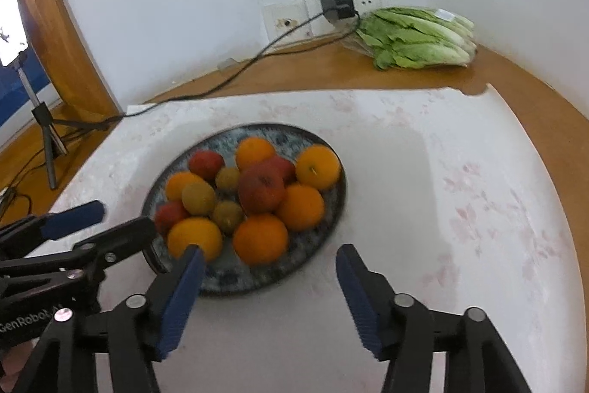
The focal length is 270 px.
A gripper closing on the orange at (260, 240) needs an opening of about 3.5 centimetres.
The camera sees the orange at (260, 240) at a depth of 15.8 centimetres.
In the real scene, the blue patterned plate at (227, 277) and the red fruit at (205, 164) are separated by 9.9 centimetres, point to point.
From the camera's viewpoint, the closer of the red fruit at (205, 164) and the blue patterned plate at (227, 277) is the blue patterned plate.
